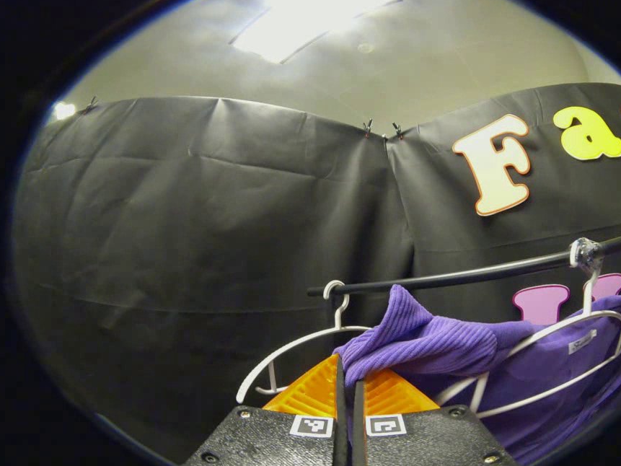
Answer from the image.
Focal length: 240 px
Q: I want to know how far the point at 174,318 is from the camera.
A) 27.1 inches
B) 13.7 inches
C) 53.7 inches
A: B
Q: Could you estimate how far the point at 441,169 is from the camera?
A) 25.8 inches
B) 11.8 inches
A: A
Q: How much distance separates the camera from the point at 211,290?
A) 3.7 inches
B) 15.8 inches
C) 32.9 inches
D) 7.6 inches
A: B
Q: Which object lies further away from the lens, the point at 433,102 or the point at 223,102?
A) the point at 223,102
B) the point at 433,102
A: B
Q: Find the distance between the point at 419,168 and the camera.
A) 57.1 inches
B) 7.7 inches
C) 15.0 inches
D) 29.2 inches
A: D
